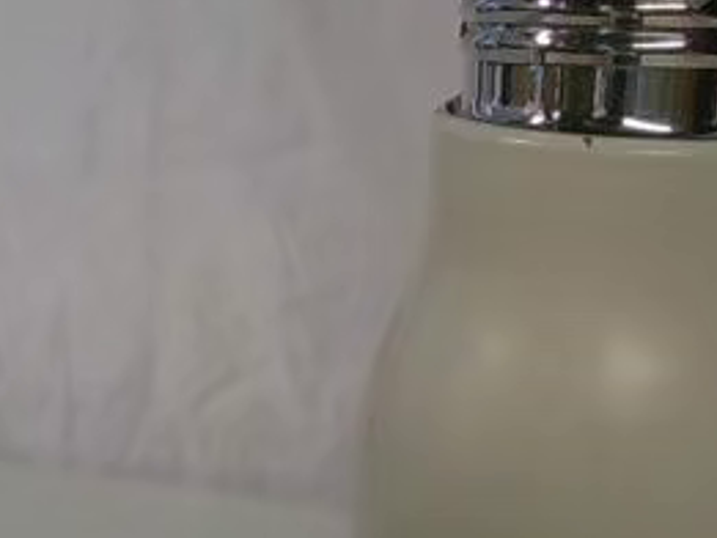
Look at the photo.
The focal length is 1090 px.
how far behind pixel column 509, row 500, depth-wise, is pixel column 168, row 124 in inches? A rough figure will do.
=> Approximately 18 inches.
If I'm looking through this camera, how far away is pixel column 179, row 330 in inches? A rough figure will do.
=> Approximately 24 inches.
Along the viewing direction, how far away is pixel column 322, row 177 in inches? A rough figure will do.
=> Approximately 22 inches.
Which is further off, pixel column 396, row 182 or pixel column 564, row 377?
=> Pixel column 396, row 182.
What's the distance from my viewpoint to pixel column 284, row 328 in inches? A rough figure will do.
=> Approximately 23 inches.
